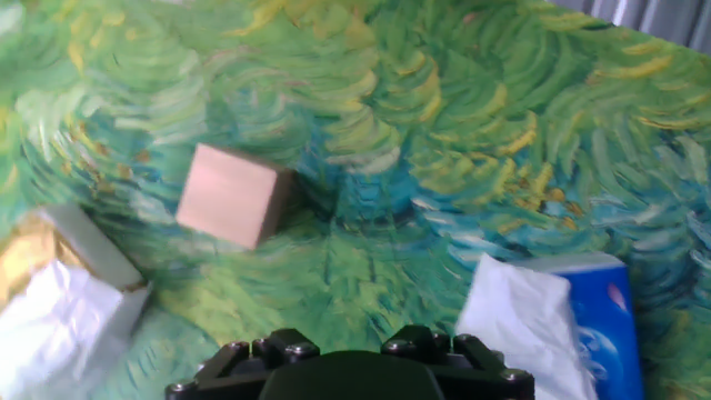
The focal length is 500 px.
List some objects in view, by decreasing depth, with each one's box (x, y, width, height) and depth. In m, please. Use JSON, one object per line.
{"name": "white and gold box", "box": [0, 204, 151, 196], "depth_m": 0.370}
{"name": "pink cube block", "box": [176, 144, 116, 105], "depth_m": 0.356}
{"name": "blue tissue pack", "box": [512, 252, 132, 148], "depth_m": 0.353}

